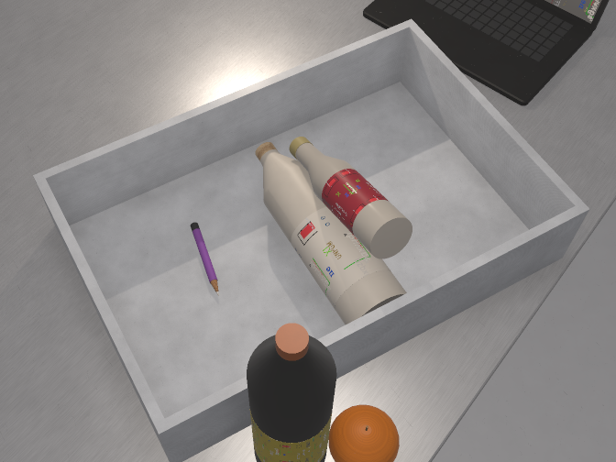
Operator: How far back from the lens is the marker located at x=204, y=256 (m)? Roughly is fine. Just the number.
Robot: 1.11
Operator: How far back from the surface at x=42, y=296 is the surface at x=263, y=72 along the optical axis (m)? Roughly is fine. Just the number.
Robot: 0.23
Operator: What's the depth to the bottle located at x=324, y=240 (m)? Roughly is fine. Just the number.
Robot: 1.04
